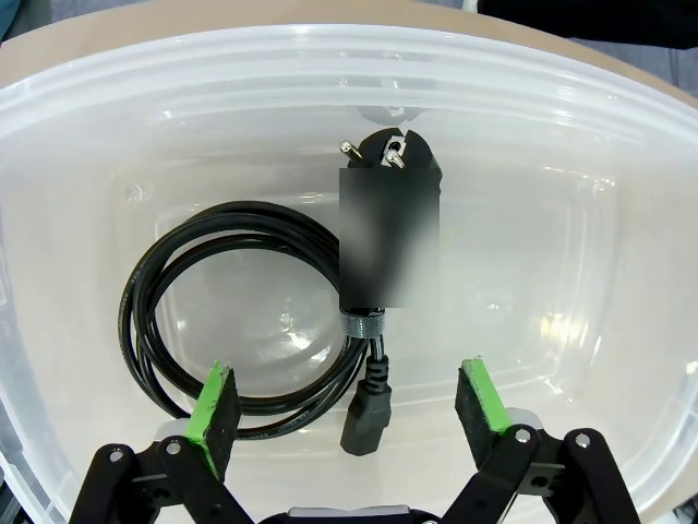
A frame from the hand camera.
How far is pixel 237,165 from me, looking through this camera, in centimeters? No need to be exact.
The depth is 16 centimeters.
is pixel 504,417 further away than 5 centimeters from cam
Yes.
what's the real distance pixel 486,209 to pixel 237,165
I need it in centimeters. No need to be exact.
My estimate is 13 centimeters.
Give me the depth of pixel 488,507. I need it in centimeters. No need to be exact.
7 centimeters, roughly.
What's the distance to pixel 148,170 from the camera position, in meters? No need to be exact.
0.16 meters from the camera.
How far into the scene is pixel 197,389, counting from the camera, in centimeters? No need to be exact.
Roughly 18 centimeters from the viewpoint.
